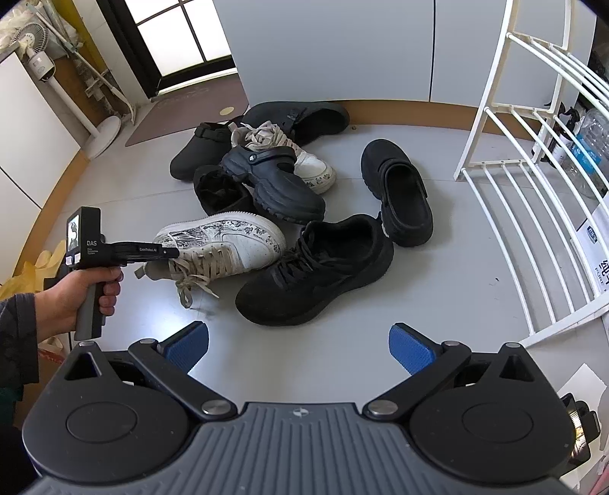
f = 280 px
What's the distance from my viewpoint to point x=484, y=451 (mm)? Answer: Around 36mm
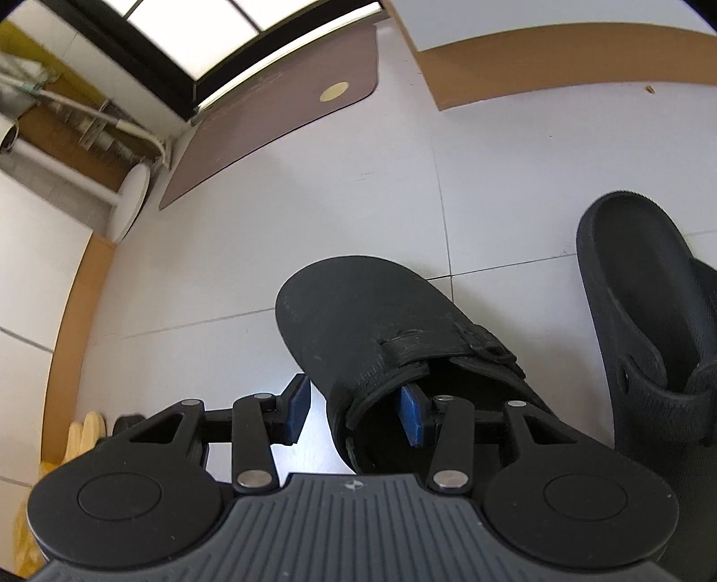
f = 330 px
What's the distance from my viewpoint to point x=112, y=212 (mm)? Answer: Around 802mm
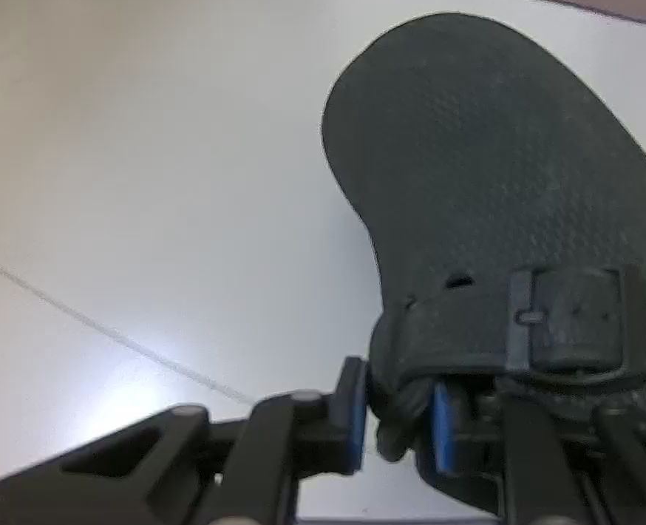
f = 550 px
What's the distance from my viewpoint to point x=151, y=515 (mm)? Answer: Around 66mm
